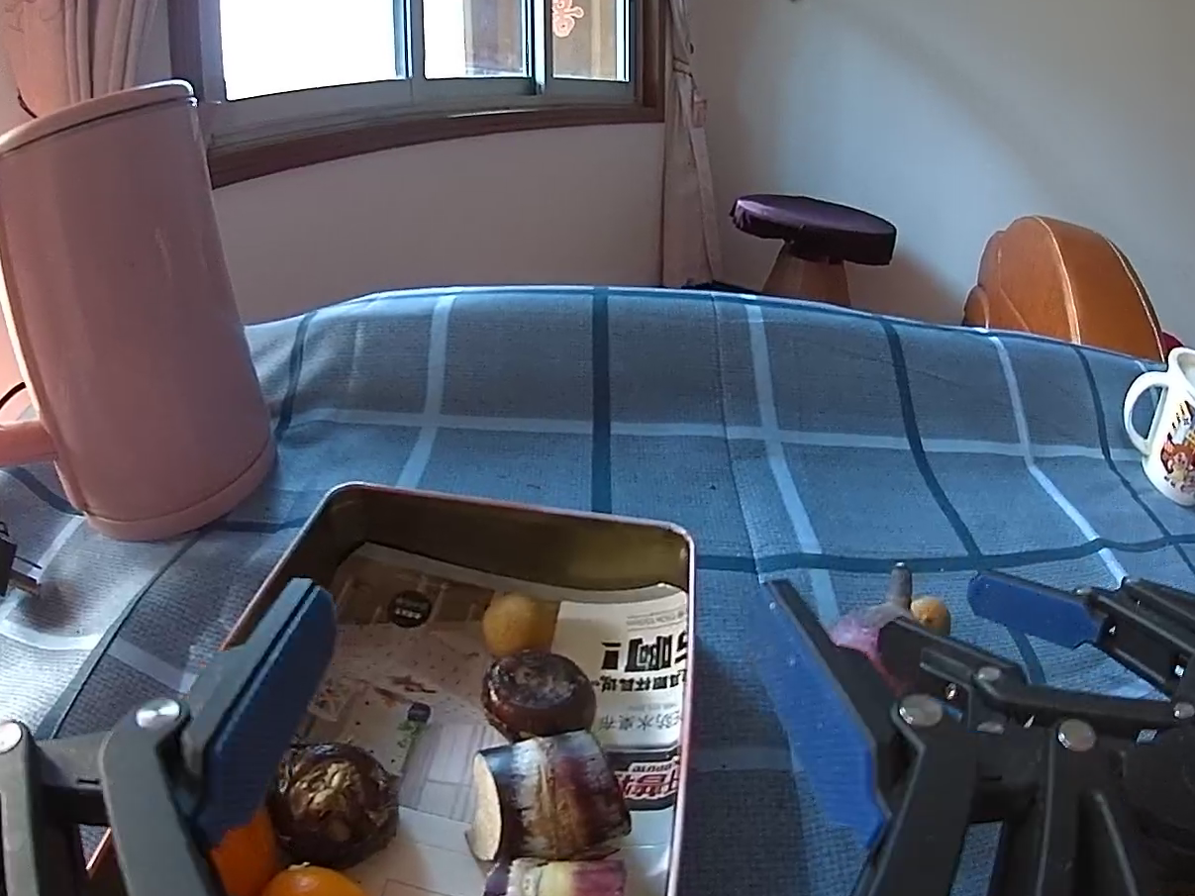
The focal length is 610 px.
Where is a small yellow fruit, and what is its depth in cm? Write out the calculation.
Pixel: (518, 623)
Edge pixels: (480, 621), (554, 633)
Apparent size = √((554 - 480)² + (633 - 621)²) = 75 px
Real size ≈ 2.8 cm
Depth = focal length × real size / apparent size = 610 × 2.8 / 75 = 22.8 cm
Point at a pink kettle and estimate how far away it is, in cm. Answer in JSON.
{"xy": [100, 324], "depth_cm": 23.0}
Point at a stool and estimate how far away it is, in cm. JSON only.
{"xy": [813, 235], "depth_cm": 176.0}
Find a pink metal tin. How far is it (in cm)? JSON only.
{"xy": [516, 517], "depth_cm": 23.5}
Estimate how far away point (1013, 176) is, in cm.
161.8
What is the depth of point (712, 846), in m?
0.154
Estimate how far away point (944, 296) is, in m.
2.010
